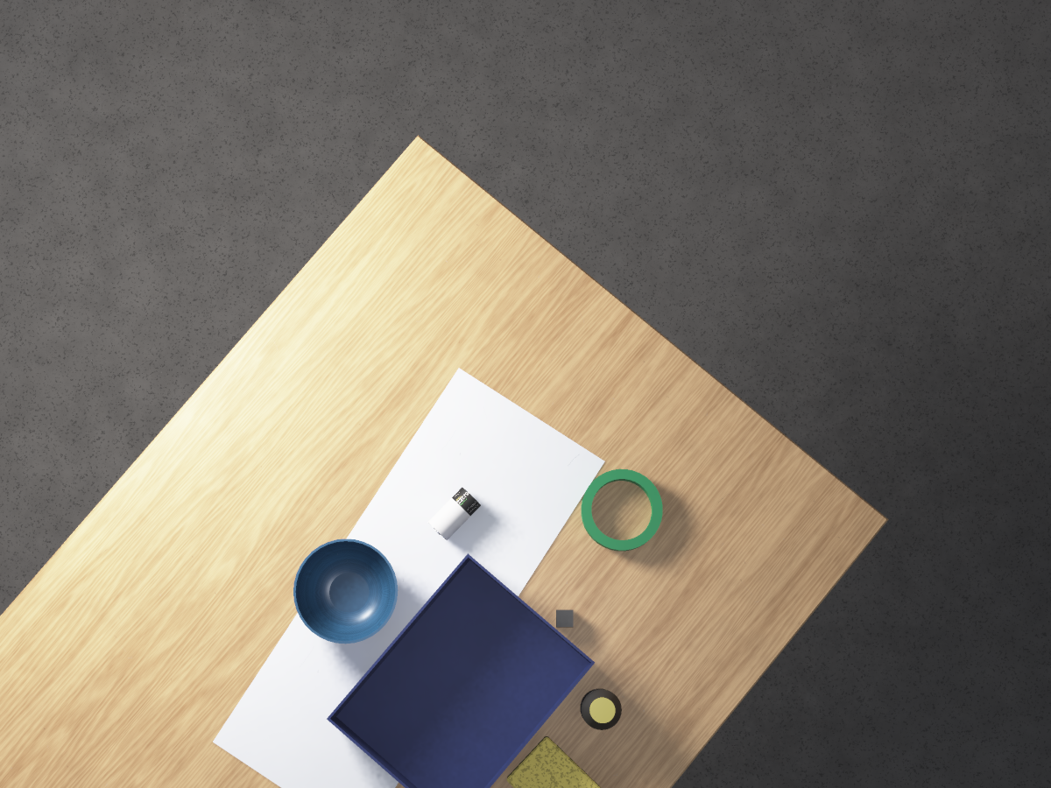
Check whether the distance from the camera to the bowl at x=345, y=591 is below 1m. No
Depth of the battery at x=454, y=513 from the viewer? 2.31m
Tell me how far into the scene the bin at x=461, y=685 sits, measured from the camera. 2.31m
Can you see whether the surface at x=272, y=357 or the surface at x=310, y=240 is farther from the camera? The surface at x=310, y=240
